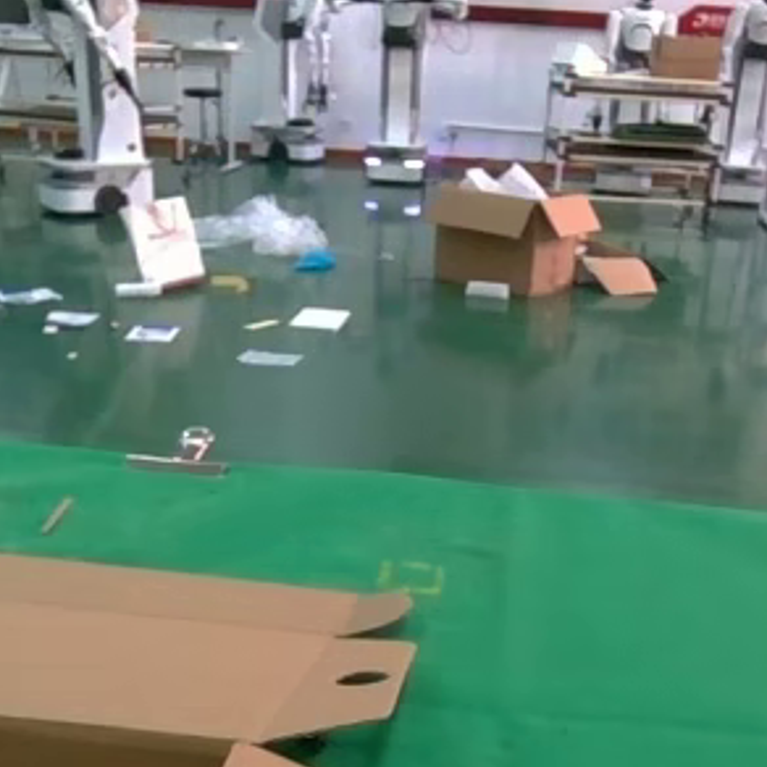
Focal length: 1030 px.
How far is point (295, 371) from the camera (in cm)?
309.4
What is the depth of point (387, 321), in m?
3.610
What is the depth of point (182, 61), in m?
5.857
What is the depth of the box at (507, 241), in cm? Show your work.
True span ~ 55.1 cm
Edge pixels: (436, 235), (575, 247)
Span in the image = sqrt((575 - 436)**2 + (247 - 235)**2) = 140 px
Depth = focal length * true span / span in the image = 1030 * 55.1 / 140 = 405.4 cm
